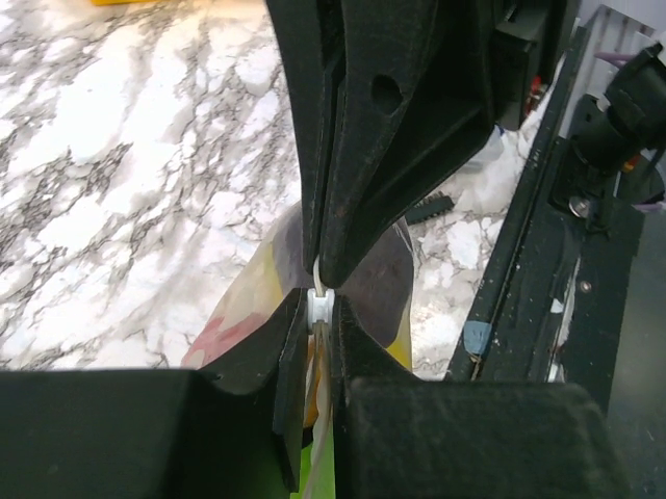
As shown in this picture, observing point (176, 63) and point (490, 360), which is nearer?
point (490, 360)

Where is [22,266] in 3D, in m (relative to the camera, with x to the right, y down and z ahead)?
(-0.268, 0.010, 0.344)

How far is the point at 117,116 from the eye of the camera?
417 millimetres

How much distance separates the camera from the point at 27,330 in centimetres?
32.6

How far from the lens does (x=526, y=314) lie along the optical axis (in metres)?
0.408

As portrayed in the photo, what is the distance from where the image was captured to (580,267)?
0.438 m

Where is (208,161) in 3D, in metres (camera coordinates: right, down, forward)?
(-0.130, -0.095, 0.414)

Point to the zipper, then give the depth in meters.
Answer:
[322, 305], 0.131 meters

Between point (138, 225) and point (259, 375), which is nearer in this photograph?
point (259, 375)

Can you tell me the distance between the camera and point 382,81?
0.296ft

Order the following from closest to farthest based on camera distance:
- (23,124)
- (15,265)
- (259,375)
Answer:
(259,375) → (15,265) → (23,124)

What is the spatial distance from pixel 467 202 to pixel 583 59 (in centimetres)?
33.9

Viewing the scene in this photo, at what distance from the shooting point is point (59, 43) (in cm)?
44.1

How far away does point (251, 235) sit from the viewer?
391mm

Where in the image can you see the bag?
[387,281]

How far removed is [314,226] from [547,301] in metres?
0.366

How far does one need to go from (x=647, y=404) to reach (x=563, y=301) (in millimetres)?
120

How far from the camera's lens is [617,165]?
47.0cm

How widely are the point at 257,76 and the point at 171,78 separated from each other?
0.095m
